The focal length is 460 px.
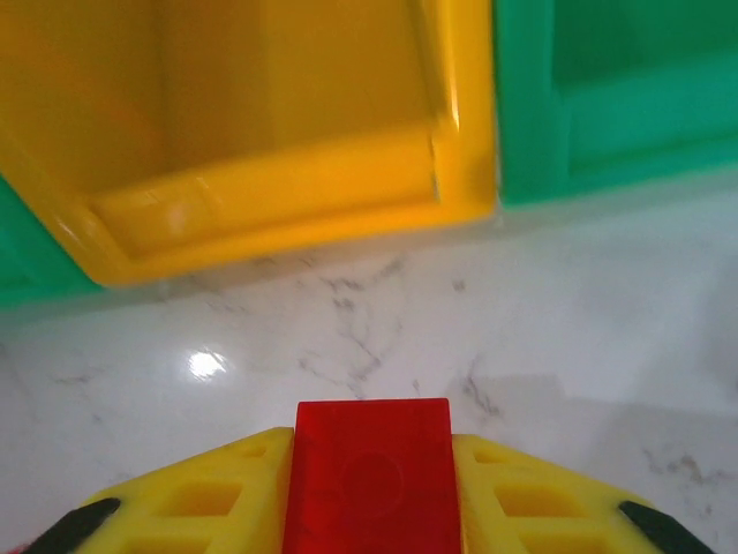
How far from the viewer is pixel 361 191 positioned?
0.408ft

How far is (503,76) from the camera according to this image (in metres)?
0.103

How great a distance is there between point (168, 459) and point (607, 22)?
8.45 inches

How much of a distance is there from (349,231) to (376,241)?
3.0 centimetres

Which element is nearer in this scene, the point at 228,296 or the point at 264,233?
the point at 264,233

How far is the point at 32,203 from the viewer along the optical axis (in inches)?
4.69

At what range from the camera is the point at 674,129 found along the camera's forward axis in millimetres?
115

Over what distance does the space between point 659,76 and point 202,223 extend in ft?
0.404

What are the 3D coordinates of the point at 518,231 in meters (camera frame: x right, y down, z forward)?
(0.050, -0.016, 0.150)

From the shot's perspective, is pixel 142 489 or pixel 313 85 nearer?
pixel 142 489

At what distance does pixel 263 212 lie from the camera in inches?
5.04

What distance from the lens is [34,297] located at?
143mm

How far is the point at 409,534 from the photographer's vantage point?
7.5 centimetres

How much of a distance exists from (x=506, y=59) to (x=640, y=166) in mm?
46

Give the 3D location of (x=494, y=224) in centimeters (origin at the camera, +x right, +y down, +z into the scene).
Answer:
(4.2, -1.9, 15.2)

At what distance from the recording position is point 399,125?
6.26 inches

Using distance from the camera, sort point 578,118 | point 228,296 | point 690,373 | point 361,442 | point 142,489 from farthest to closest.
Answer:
point 228,296 → point 690,373 → point 578,118 → point 361,442 → point 142,489
